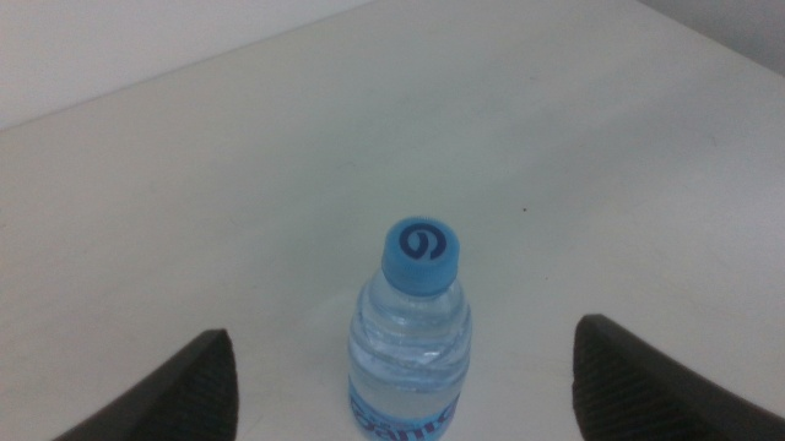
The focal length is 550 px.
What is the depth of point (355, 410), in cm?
32.4
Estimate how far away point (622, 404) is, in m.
0.10
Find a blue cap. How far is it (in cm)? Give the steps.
Location: (421, 244)
Edge pixels: (414, 295), (427, 218)
Size in the image = sqrt((427 - 414)^2 + (295 - 218)^2) = 78 px
Physical size: about 3.3 cm
Depth = focal length * physical size / size in the image = 550 * 3.3 / 78 = 23.3 cm
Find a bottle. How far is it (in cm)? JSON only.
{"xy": [410, 331], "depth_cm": 25.1}
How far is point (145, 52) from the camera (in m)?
0.55
